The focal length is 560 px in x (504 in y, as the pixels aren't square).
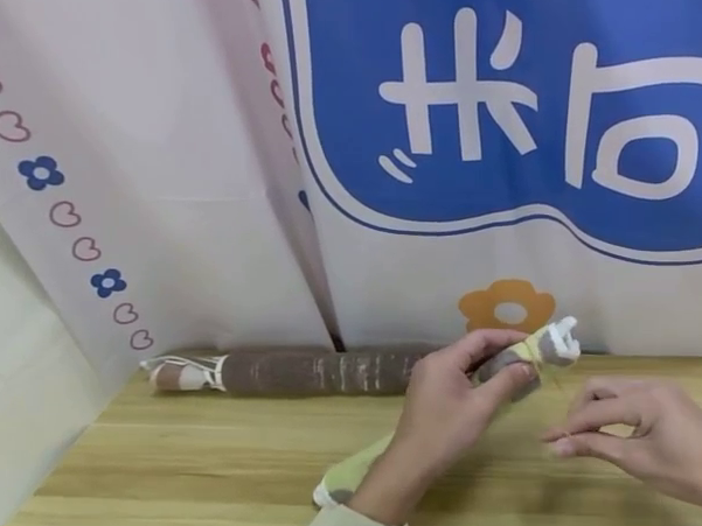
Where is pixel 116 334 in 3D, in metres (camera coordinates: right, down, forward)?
(-0.250, 0.091, 0.695)

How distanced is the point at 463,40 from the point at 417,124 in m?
0.07

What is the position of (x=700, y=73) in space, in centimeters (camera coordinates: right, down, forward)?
(23.6, -14.8, 35.6)

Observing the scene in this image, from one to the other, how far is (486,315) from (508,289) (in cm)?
4.3

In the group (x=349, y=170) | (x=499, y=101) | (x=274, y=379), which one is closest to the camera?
(x=499, y=101)

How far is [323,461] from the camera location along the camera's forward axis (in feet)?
1.77

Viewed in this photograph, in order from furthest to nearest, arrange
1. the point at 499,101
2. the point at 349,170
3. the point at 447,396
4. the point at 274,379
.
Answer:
1. the point at 274,379
2. the point at 349,170
3. the point at 499,101
4. the point at 447,396

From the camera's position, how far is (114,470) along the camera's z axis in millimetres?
589

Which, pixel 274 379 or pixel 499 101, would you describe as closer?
pixel 499 101

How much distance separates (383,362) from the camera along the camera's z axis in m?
0.59

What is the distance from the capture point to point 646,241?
0.45 meters

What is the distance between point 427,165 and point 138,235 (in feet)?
1.05

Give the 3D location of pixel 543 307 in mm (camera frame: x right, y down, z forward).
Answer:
(199, 50, 564)

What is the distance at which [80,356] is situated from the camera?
24.89 inches

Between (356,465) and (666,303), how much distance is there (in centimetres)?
33.0

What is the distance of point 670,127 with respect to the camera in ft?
1.23

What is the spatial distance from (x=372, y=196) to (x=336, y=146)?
56mm

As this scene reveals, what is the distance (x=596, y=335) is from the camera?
1.861 ft

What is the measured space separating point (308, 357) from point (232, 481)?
0.15 m

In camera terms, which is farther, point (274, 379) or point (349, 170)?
point (274, 379)

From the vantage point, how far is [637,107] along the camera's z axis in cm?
37.7

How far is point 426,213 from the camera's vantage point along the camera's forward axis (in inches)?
20.15
